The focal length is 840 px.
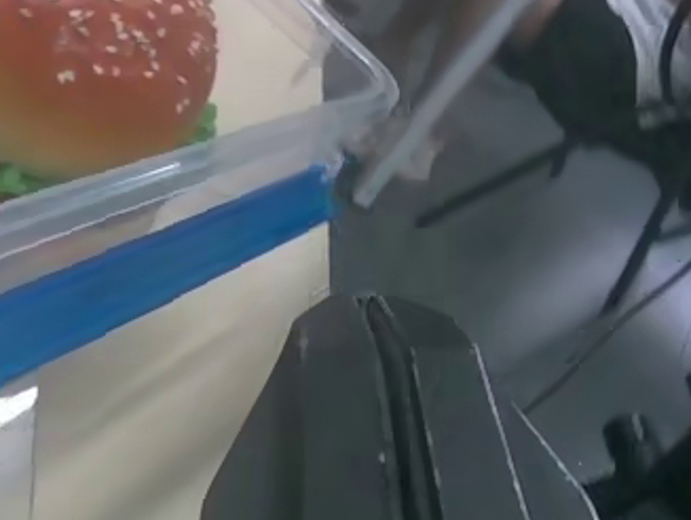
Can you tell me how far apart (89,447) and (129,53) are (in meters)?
0.096

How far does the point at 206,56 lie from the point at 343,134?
4.6 centimetres

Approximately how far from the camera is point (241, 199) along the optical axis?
0.213 meters

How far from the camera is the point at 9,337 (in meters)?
0.160

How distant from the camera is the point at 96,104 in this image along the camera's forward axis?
0.181 meters

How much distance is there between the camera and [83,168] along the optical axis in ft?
0.605

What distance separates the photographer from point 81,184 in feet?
0.535

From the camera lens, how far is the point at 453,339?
0.259 ft

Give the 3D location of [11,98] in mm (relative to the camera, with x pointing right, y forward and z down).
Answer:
(-71, 173, -34)

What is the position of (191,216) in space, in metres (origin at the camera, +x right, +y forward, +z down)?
(-0.038, 0.202, -0.011)

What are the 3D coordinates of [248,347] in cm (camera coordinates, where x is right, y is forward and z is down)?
(-2.9, 25.1, 2.6)

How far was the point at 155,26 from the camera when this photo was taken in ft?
0.633

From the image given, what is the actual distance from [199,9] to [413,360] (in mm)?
159

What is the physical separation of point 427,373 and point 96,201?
0.111m

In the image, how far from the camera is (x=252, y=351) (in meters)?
0.250

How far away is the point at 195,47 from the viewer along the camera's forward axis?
0.203 metres

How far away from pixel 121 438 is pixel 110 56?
0.095 metres
